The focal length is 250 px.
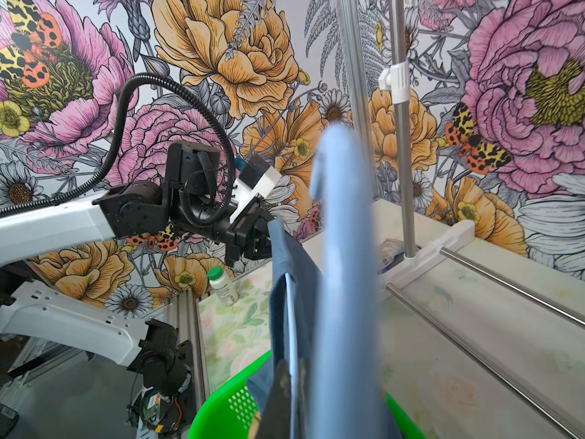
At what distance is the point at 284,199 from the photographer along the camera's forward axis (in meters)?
0.81

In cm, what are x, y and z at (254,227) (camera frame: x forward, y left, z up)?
(35.6, 5.5, -1.2)

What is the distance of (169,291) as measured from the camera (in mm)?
754

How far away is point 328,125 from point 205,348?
68.0 centimetres

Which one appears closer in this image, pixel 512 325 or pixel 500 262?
pixel 512 325

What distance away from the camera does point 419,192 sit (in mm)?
754

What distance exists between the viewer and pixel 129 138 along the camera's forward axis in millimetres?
581

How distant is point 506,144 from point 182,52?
28.13 inches

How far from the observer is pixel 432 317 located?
1.515 feet

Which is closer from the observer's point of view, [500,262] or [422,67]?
[500,262]

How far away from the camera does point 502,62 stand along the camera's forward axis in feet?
1.48

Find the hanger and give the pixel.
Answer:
(344, 266)

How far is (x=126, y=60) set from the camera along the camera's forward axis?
537 millimetres

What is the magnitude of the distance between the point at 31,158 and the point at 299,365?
28.71 inches

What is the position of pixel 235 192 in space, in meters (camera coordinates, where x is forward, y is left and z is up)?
(0.343, 0.079, 0.033)

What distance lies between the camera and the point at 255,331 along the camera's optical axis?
0.57 m

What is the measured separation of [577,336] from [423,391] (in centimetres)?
25.6

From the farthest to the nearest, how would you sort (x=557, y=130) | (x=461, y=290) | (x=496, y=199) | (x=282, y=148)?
1. (x=282, y=148)
2. (x=496, y=199)
3. (x=461, y=290)
4. (x=557, y=130)
